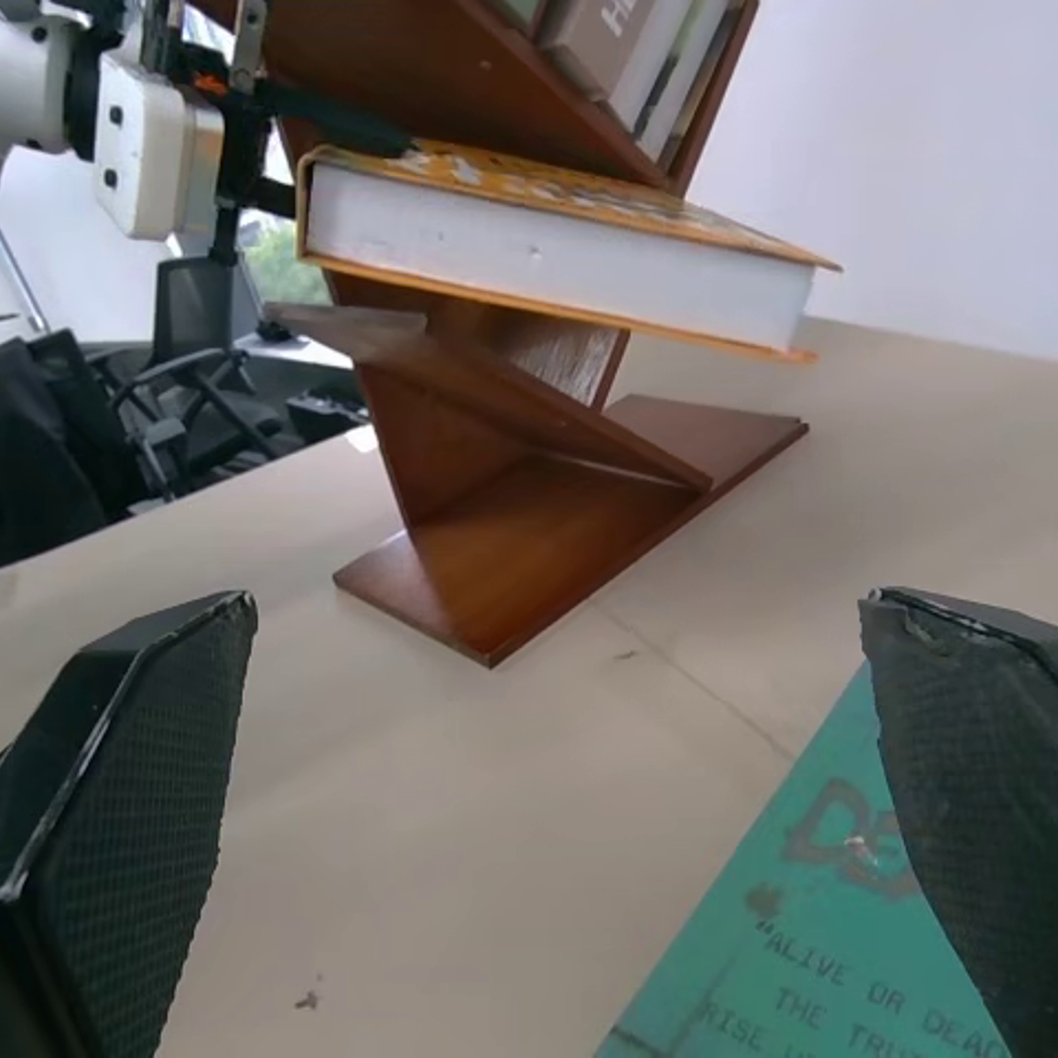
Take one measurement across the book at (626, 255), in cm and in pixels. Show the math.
True size ≈ 19.7 cm
Edge pixels: (299, 189), (806, 292)
Apparent size = √((806 - 299)² + (292 - 189)²) = 517 px
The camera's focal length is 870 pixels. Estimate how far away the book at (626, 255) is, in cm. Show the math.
Depth = focal length × true size / apparent size = 870 × 19.7 / 517 = 33.2 cm
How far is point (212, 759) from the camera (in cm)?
8.6
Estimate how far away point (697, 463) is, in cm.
56.8
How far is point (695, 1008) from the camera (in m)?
0.241
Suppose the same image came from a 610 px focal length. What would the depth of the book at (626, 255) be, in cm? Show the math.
Depth = focal length × true size / apparent size = 610 × 19.7 / 517 = 23.2 cm
